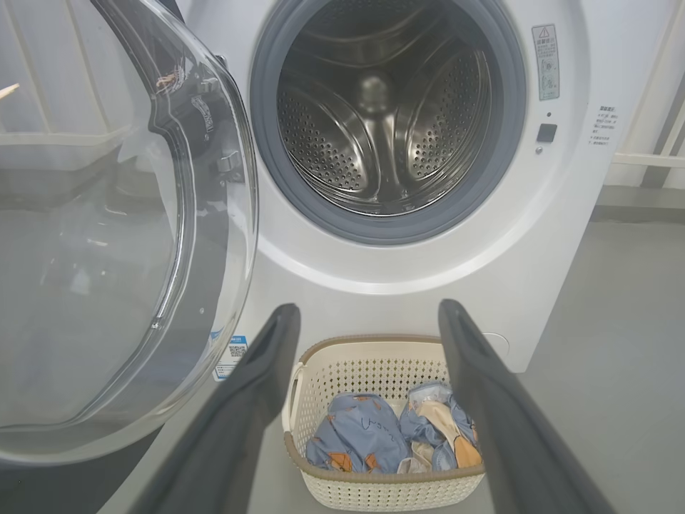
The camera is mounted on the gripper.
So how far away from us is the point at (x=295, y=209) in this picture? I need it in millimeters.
476 mm
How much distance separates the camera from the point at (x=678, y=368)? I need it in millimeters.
652 mm
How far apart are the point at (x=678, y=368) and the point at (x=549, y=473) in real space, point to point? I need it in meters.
0.906 m
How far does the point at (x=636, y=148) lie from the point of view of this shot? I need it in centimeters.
124.7 cm
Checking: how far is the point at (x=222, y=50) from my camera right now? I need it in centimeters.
37.0 cm
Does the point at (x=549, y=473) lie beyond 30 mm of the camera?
yes
